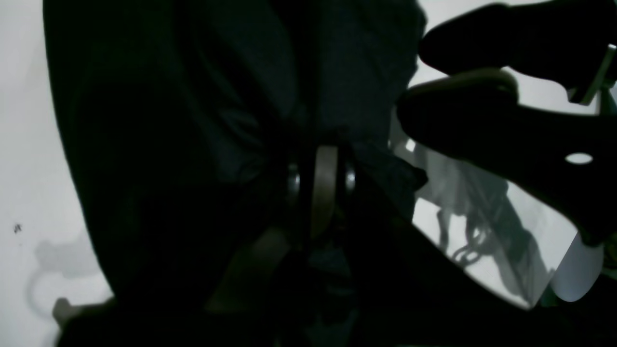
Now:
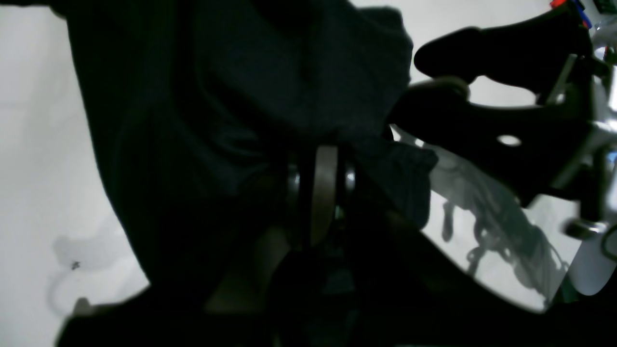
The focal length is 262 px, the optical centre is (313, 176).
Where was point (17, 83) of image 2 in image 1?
out of view
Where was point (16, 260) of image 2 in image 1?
out of view
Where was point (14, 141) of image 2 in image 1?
out of view
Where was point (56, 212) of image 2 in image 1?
out of view
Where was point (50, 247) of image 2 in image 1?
out of view
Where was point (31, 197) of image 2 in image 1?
out of view
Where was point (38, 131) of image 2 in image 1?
out of view
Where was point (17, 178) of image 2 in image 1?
out of view
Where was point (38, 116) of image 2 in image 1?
out of view
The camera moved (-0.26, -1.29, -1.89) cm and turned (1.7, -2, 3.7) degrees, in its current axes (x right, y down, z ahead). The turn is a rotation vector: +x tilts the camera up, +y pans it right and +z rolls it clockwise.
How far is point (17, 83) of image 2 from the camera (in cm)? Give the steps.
Same point in image 1: out of view, so can't triangulate
Depth ~ 12.9 cm
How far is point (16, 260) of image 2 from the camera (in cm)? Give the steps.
Same point in image 1: out of view, so can't triangulate
Depth ~ 11.8 cm
